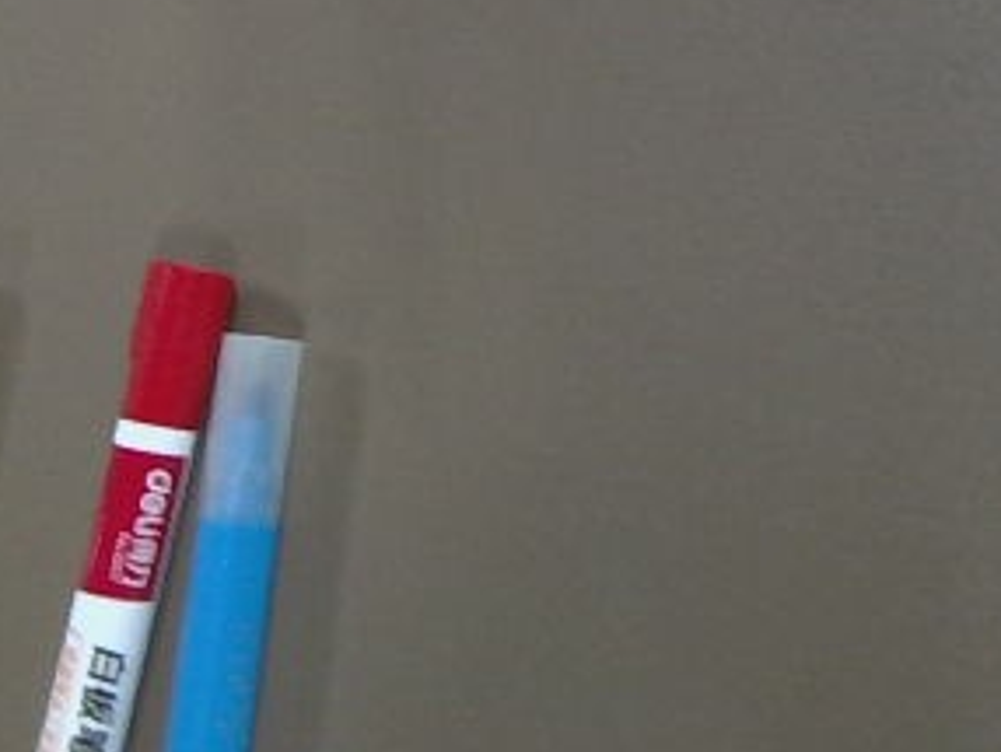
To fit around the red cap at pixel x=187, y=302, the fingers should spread 0.016 m.
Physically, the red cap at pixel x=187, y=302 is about 0.032 m in length.
